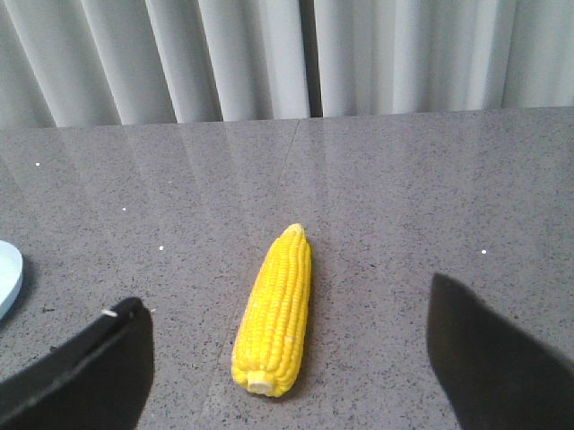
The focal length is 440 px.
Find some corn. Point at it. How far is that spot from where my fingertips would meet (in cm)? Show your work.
Where the fingertips would meet: at (295, 325), depth ≈ 11.7 cm
Corn: at (267, 348), depth ≈ 31.0 cm
Ahead = object depth - fingertip depth = 31.0 - 11.7 = 19.3 cm
Right of the fingertips ≈ -1.5 cm
Down from the fingertips ≈ 6.9 cm
Total distance = √(ahead² + right² + down²) = √(19.3² + (-1.5)² + 6.9²) = 20.6 cm
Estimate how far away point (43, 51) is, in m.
0.761
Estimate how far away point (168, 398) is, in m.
0.339
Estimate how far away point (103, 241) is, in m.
0.515
